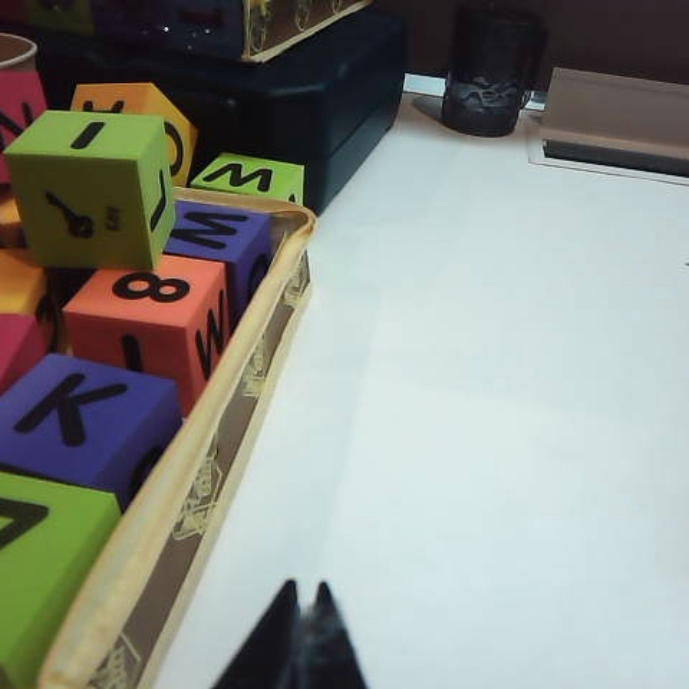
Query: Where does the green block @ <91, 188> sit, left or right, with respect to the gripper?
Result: Left, as far as I can tell.
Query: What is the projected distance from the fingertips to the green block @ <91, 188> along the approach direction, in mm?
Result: 195 millimeters in the pointing direction.
